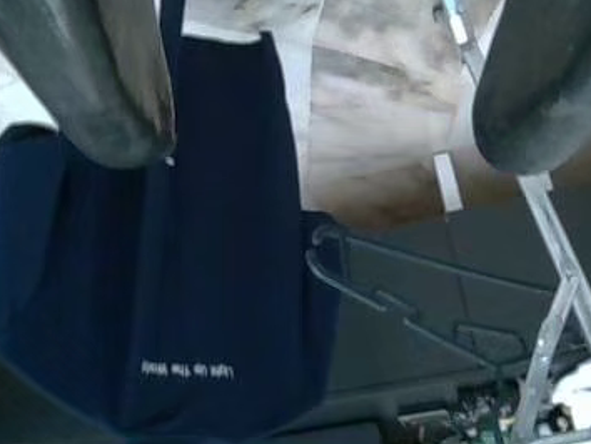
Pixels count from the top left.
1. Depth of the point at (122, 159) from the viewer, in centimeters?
About 9.6cm.
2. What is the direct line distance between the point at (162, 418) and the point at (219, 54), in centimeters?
About 50.3cm.
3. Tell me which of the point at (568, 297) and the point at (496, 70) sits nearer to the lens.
The point at (496, 70).
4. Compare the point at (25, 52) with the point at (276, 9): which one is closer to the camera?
The point at (25, 52).
